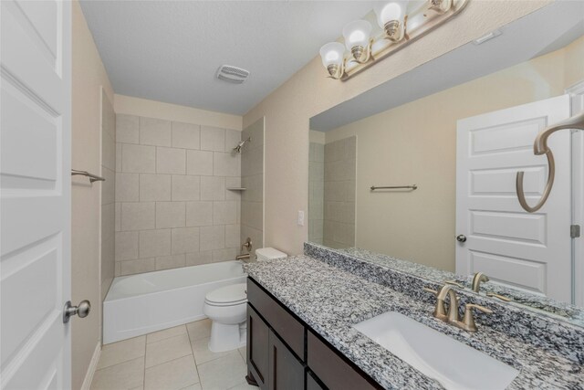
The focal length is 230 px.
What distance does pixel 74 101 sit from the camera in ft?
4.32

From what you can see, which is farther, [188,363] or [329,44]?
[188,363]

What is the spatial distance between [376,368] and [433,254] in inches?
25.8

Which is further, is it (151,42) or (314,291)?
(151,42)

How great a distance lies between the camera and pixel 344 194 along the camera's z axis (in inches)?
62.7

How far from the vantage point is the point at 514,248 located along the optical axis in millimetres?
856

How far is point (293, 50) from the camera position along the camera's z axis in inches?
68.4

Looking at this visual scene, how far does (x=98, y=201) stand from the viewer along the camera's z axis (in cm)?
188

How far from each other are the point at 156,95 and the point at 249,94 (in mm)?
1024

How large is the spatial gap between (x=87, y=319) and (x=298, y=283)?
1.56m

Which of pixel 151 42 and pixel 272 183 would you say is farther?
pixel 272 183

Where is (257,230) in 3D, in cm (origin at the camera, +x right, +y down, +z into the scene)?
(-40, 42, 276)

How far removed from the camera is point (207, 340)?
2.10m

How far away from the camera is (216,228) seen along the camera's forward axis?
3117mm

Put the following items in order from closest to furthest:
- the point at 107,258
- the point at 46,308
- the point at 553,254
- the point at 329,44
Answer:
the point at 46,308, the point at 553,254, the point at 329,44, the point at 107,258

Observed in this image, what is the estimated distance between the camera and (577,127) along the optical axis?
685 millimetres

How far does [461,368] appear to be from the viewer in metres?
0.76

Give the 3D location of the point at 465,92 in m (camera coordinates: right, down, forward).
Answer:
(0.72, -0.42, 0.97)

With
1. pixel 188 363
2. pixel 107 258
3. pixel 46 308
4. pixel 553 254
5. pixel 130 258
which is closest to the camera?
pixel 46 308

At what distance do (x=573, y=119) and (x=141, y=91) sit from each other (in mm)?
3111

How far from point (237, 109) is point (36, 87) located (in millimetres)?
2509

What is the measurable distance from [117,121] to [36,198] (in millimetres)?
2447

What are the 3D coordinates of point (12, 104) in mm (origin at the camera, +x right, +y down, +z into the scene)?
(-596, -192, 500)
